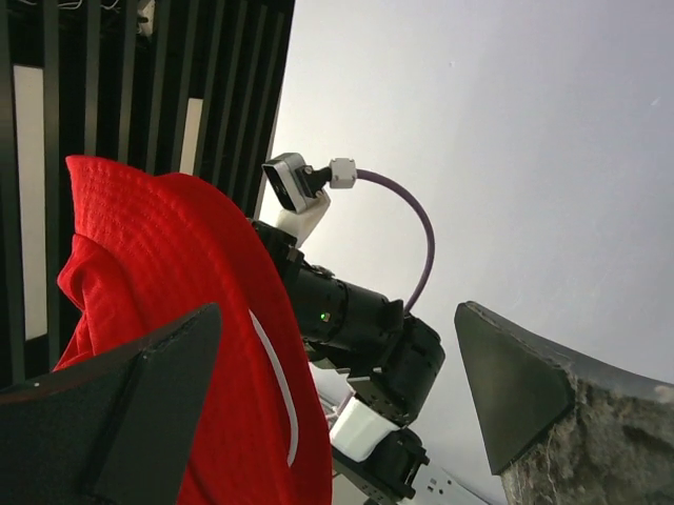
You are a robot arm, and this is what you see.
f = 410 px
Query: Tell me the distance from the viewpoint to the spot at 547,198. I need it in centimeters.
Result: 69.1 cm.
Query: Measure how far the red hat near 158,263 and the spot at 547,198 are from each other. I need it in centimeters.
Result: 65.9 cm.
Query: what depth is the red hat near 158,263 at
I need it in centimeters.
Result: 21.6 cm.
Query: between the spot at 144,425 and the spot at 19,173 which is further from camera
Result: The spot at 19,173.
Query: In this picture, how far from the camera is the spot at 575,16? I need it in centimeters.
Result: 61.0 cm.
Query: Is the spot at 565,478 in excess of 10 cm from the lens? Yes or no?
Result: No.
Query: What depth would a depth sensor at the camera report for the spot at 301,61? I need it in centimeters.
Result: 85.3 cm.
